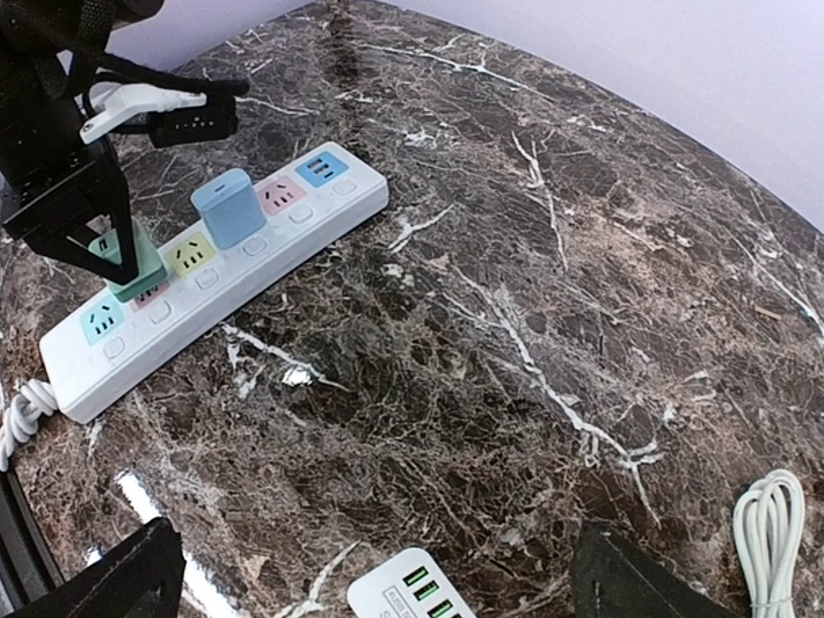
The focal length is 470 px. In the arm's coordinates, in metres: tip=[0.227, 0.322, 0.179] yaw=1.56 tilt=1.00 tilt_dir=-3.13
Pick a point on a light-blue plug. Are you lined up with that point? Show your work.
Light-blue plug: pixel (225, 201)
Going straight down, the gripper lands at: (394, 566)
Offset right in the picture ≈ -0.107 m
Offset up in the picture ≈ 0.218 m
Picture right, in the arm's axes = (cos(yaw), sin(yaw)) = (cos(1.56), sin(1.56)) = (0.011, 1.000)
Picture up, in the arm's axes = (-sin(yaw), cos(yaw)) = (-1.000, 0.011)
Move = offset right × picture right + offset up × picture up = -0.107 × (0.011, 1.000) + 0.218 × (-1.000, 0.011) = (-0.219, -0.105) m
New position = tip + move = (0.227, 0.322) + (-0.219, -0.105) = (0.008, 0.217) m
Length of the move = √((-0.219)² + (-0.105)²) = 0.243 m
Lined up (within 0.02 m)? 0.243 ≥ 0.02, so no
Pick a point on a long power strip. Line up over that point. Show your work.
Long power strip: pixel (109, 346)
Going straight down, the gripper lands at: (394, 566)
Offset right in the picture ≈ -0.198 m
Offset up in the picture ≈ 0.133 m
Picture right, in the arm's axes = (cos(yaw), sin(yaw)) = (cos(1.56), sin(1.56)) = (0.011, 1.000)
Picture up, in the arm's axes = (-sin(yaw), cos(yaw)) = (-1.000, 0.011)
Move = offset right × picture right + offset up × picture up = -0.198 × (0.011, 1.000) + 0.133 × (-1.000, 0.011) = (-0.135, -0.197) m
New position = tip + move = (0.227, 0.322) + (-0.135, -0.197) = (0.092, 0.125) m
Length of the move = √((-0.135)² + (-0.197)²) = 0.239 m
Lined up before the move (within 0.02 m)? 0.239 ≥ 0.02, so no
